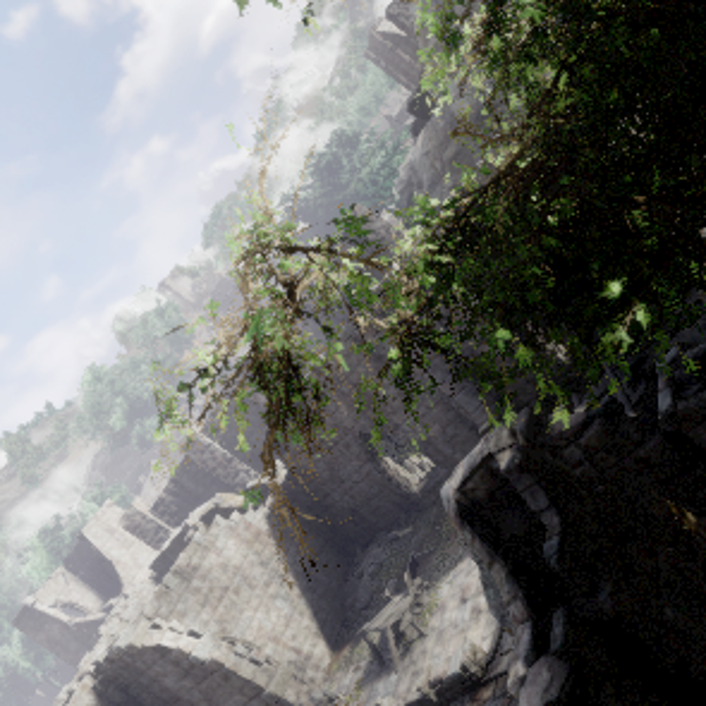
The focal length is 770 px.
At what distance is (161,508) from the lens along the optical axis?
40.1 metres

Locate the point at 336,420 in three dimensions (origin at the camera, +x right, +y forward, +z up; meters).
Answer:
(-0.58, 27.97, -2.35)

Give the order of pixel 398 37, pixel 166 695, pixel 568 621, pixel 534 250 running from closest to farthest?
pixel 534 250 < pixel 568 621 < pixel 166 695 < pixel 398 37

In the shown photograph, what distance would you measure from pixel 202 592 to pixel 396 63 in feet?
137

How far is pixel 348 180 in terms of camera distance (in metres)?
66.8

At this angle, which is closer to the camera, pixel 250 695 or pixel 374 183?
pixel 250 695

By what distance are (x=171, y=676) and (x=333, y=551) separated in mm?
10053

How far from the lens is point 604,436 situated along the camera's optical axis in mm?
12951

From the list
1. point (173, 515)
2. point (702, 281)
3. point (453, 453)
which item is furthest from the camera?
point (173, 515)

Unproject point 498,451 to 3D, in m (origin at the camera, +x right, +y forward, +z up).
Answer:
(1.45, 7.66, -0.95)

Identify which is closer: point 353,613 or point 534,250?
point 534,250

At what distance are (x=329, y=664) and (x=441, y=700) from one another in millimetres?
10260

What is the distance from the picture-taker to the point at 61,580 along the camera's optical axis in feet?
161

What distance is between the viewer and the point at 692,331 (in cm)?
1879

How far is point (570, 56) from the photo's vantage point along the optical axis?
3208mm

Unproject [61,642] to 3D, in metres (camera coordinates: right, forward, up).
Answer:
(-16.45, 44.84, -16.21)

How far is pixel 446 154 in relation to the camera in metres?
33.5

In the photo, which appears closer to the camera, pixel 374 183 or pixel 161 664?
pixel 161 664

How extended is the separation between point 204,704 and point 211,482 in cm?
1815

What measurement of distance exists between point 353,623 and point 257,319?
26165 millimetres

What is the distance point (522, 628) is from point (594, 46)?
19.1 ft

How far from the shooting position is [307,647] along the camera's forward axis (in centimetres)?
2806

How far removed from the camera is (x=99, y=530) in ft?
152
